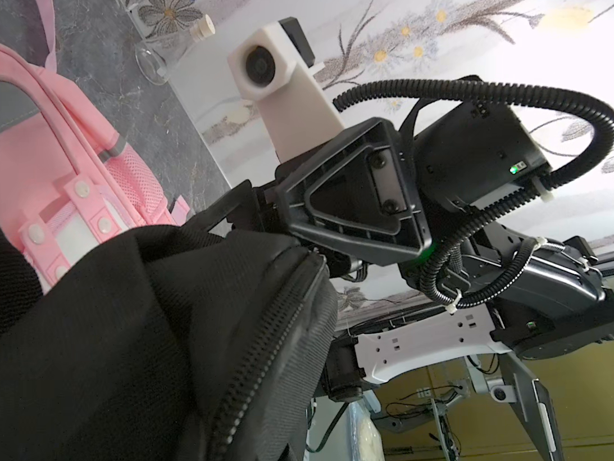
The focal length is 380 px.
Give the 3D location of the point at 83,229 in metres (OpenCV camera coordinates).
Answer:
(-0.168, -0.001, 0.255)

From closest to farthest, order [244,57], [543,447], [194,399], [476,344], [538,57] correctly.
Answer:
[194,399] → [244,57] → [476,344] → [538,57] → [543,447]

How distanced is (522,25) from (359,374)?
56.1cm

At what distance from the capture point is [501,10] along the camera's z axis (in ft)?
2.127

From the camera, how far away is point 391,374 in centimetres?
61.0

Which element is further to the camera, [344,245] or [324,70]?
[324,70]

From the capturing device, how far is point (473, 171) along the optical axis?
0.243m

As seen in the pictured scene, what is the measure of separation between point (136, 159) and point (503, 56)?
2.011 feet

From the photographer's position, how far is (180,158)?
22.21 inches

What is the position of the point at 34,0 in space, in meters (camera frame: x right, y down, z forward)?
(-0.286, -0.229, 0.344)

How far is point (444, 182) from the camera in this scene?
0.251 m

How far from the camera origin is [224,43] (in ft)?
2.120

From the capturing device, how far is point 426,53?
679 millimetres

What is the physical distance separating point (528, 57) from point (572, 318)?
419 mm

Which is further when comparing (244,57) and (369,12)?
(369,12)

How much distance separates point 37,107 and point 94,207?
0.263ft

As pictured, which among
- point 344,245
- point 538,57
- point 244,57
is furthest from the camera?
point 538,57

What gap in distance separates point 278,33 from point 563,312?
41.7 cm

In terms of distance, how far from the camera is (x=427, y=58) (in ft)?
2.245

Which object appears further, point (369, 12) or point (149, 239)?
point (369, 12)

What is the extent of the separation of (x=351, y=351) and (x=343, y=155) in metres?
0.513

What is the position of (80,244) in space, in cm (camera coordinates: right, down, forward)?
(-16.7, 1.0, 25.0)

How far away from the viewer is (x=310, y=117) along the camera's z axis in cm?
21.0
